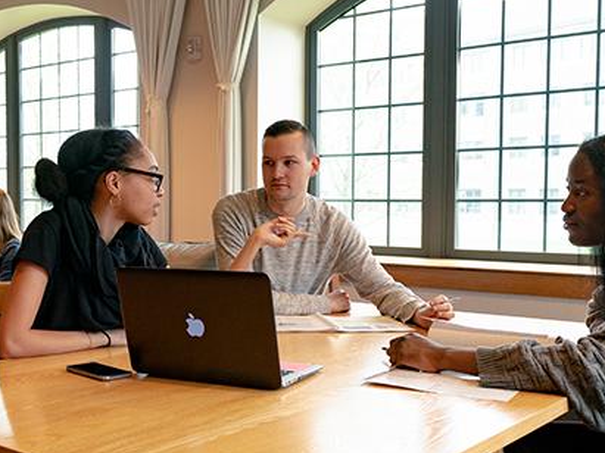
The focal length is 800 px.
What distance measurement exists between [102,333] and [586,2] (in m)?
3.15

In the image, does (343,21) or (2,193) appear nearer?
(2,193)

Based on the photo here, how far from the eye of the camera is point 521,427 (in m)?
1.27

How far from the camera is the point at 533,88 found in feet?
13.7

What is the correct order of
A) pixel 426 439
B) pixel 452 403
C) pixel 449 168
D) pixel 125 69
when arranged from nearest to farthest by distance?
1. pixel 426 439
2. pixel 452 403
3. pixel 449 168
4. pixel 125 69

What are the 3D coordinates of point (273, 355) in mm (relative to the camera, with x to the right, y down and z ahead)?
(-53, 225, 1408)

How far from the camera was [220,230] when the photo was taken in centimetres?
265

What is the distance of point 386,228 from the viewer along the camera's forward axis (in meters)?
4.60

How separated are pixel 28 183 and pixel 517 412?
5.61 m

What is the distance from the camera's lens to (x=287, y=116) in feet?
15.5

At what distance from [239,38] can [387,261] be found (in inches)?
57.5

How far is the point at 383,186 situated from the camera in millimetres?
4607

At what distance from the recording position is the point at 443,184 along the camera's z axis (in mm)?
4377

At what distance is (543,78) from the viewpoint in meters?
4.14

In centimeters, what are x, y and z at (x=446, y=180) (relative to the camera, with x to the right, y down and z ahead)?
(75, -25, 437)

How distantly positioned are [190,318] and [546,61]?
3190 millimetres

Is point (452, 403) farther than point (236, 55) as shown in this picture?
No

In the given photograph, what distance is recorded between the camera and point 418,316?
2.21m

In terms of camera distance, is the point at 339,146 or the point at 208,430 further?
the point at 339,146

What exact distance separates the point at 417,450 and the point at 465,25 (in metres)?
3.57

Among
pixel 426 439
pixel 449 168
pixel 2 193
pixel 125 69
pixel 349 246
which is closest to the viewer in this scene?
pixel 426 439

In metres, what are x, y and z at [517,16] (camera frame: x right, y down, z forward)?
(1.07, -1.06, 4.21)

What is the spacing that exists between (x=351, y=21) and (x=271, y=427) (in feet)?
12.6
